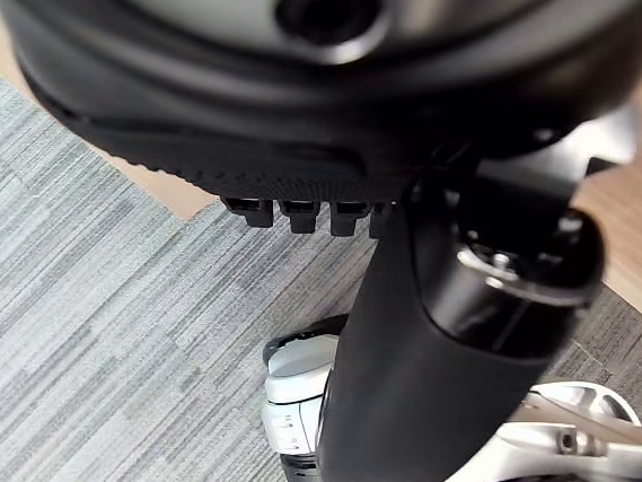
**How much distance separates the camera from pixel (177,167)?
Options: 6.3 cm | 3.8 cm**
6.3 cm

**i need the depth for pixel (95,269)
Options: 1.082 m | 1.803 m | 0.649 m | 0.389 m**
0.649 m

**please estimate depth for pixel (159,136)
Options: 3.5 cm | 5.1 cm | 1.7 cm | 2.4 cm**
5.1 cm

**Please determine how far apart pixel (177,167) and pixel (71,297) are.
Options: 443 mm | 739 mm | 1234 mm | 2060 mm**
739 mm

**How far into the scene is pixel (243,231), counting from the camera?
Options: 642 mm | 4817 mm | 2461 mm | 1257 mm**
642 mm

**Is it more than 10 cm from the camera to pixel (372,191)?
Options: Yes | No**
No

